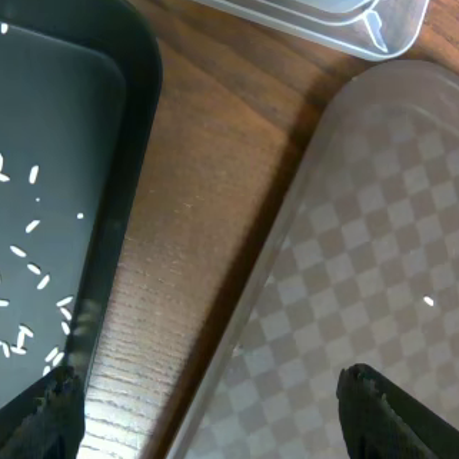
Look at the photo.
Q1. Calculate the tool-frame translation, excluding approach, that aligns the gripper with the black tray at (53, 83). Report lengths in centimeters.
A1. 5.9 centimeters to the left; 4.2 centimeters up

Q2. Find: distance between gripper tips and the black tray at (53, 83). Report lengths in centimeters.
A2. 13.5 centimeters

